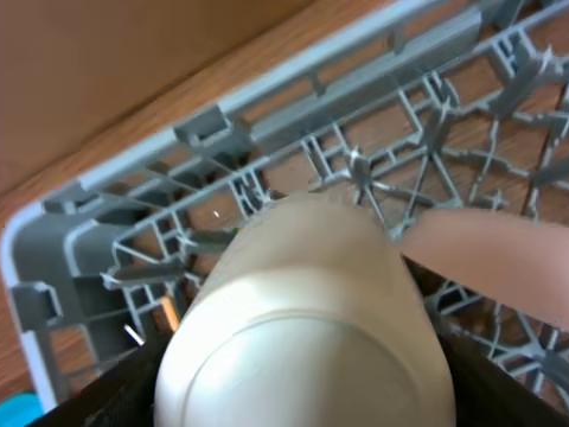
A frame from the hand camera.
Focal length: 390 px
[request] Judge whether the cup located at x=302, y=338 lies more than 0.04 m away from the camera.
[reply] Yes
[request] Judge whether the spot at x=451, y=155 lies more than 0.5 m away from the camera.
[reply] No
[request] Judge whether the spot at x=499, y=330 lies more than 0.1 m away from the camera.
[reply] Yes
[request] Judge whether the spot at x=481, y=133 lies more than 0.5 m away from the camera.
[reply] No
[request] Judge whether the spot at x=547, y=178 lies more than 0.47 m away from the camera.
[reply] No
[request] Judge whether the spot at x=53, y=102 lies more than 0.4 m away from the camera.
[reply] No
